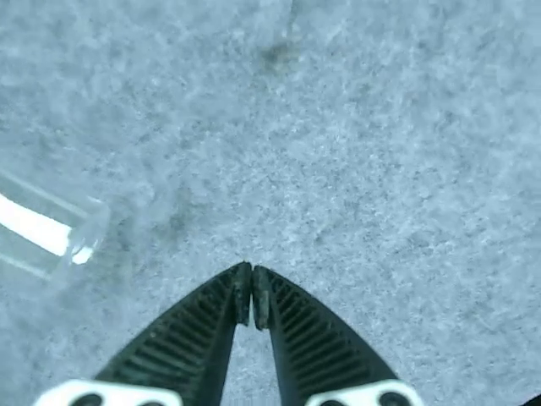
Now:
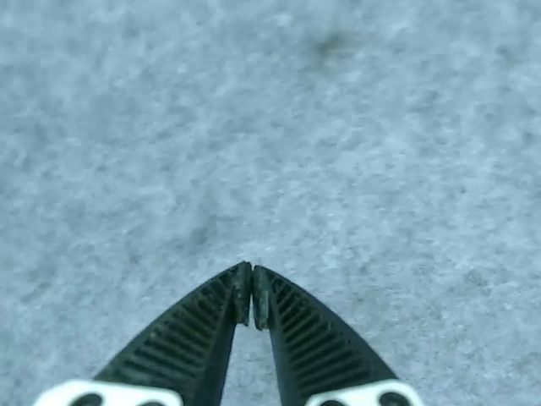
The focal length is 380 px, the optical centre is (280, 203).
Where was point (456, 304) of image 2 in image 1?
[404, 264]
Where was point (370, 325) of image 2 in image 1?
[331, 289]
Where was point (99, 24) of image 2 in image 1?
[84, 49]
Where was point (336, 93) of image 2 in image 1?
[283, 91]
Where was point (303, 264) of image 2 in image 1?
[268, 240]
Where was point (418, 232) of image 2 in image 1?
[363, 204]
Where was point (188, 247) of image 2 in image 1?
[169, 232]
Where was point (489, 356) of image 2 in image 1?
[438, 308]
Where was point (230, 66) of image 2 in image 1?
[194, 76]
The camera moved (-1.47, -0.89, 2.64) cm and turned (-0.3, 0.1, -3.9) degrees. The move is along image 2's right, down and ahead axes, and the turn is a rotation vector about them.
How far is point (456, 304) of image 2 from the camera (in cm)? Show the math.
In image 1: (404, 264)
Lens distortion: small
With the camera's turn undone = (404, 264) rotated by (0.3, -0.1, 3.9) degrees = (399, 270)
Parallax in x = 399 - 456 = -57 px
Pixels from centre = 399 - 280 = 119 px
Depth = (focal length * move right - pixels from centre * move ahead) / parallax = (380 * (-1.47) - 119 * 2.64) / (-57) = (-558.6 - 314.16) / (-57) = -872.76 / (-57) = 15.3 cm
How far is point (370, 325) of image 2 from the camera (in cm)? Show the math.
In image 1: (331, 289)
Lens distortion: small
With the camera's turn undone = (331, 289) rotated by (0.3, -0.1, 3.9) degrees = (324, 290)
Parallax in x = 324 - 370 = -46 px
Pixels from centre = 324 - 280 = 44 px
Depth = (focal length * move right - pixels from centre * move ahead) / parallax = (380 * (-1.47) - 44 * 2.64) / (-46) = (-558.6 - 116.16) / (-46) = -674.76 / (-46) = 14.7 cm
